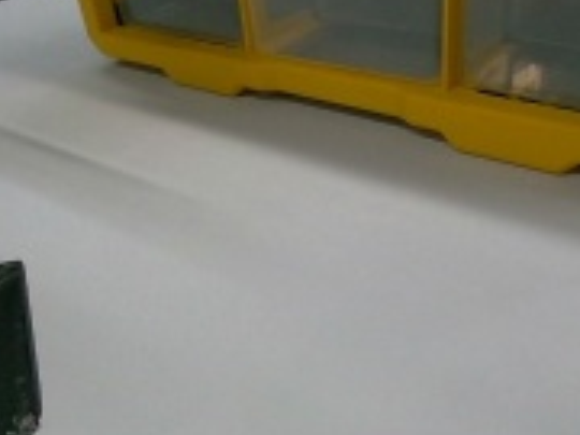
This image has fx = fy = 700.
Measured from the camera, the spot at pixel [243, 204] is 306 millimeters away.
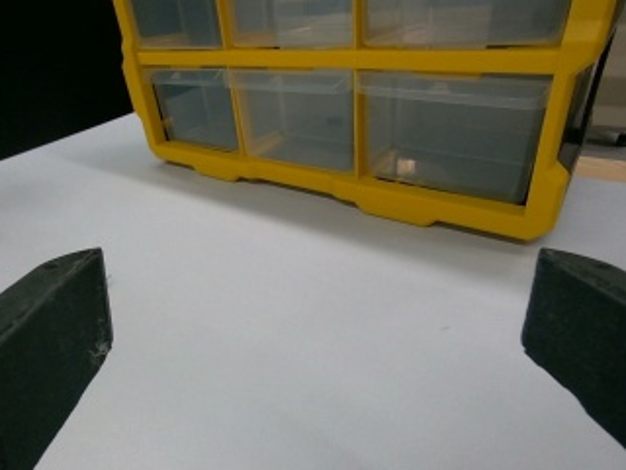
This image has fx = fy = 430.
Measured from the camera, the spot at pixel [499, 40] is 246 millimeters away.
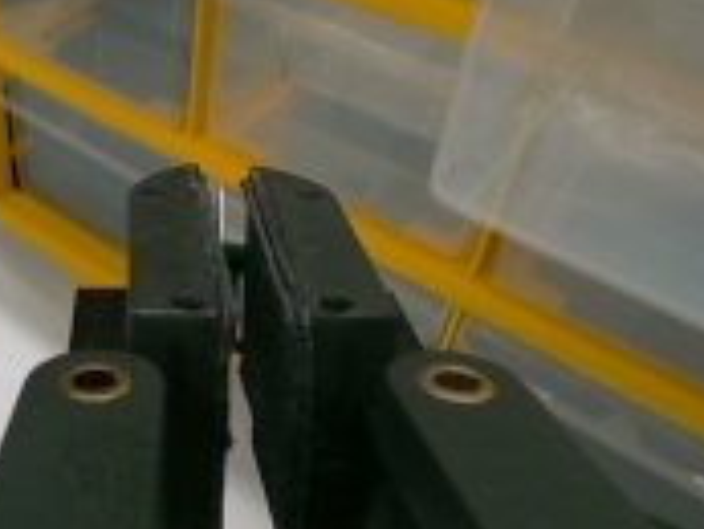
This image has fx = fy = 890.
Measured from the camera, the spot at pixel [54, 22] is 357 millimeters away.
